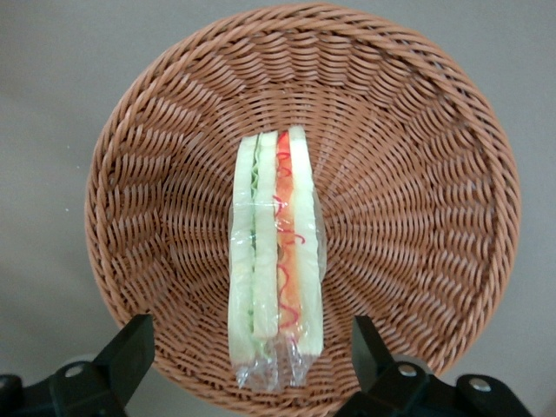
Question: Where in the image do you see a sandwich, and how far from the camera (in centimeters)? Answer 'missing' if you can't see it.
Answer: column 275, row 257, 18.3 cm

